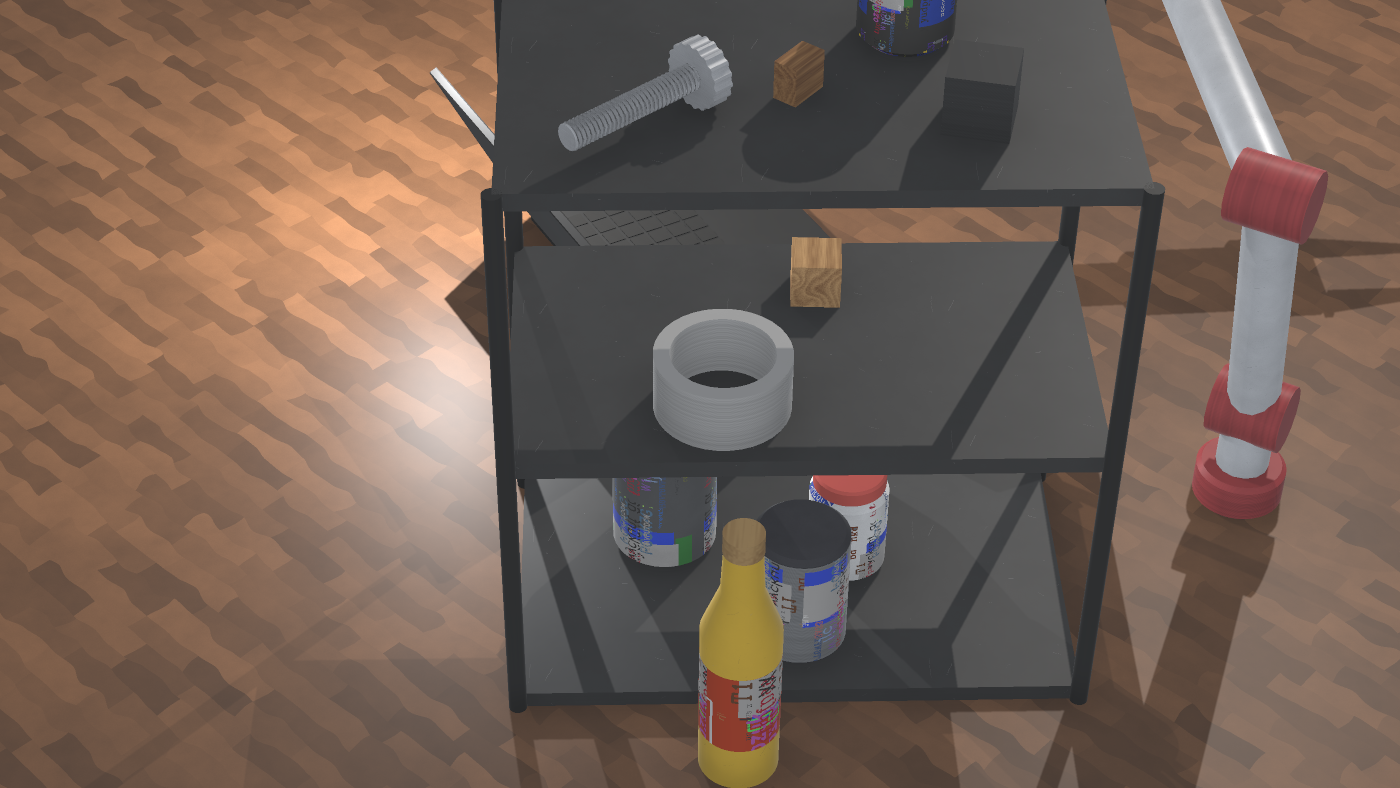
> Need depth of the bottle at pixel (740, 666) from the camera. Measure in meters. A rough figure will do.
1.9 metres
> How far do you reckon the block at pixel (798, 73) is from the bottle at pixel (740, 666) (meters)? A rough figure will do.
0.4 metres
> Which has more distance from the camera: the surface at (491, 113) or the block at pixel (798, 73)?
The surface at (491, 113)
